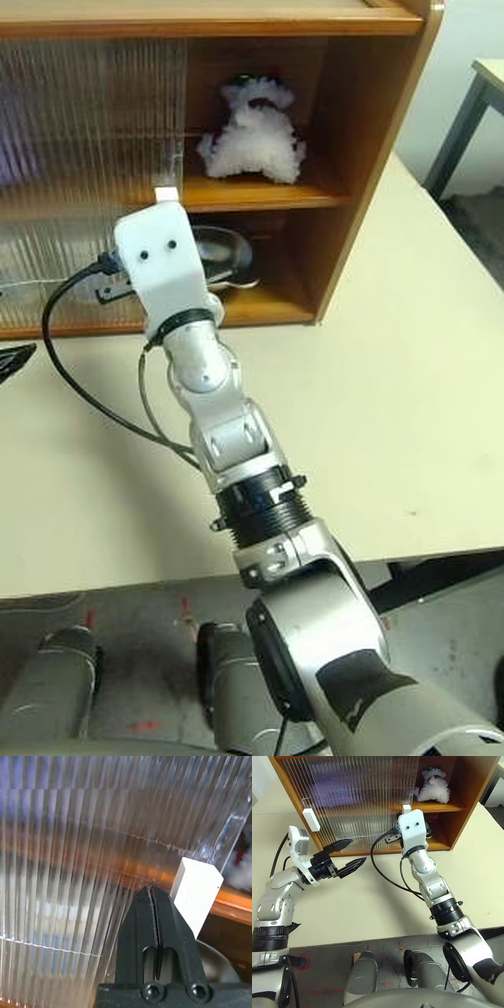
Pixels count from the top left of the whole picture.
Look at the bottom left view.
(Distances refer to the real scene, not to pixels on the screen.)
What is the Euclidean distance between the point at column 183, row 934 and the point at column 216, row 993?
around 2.0 centimetres

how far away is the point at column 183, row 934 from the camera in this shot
around 7.3 centimetres

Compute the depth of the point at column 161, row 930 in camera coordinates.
around 7.6 centimetres

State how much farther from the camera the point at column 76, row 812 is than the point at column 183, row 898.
around 2.7 centimetres

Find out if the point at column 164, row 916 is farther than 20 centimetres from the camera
no

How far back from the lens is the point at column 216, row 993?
around 6.0 centimetres

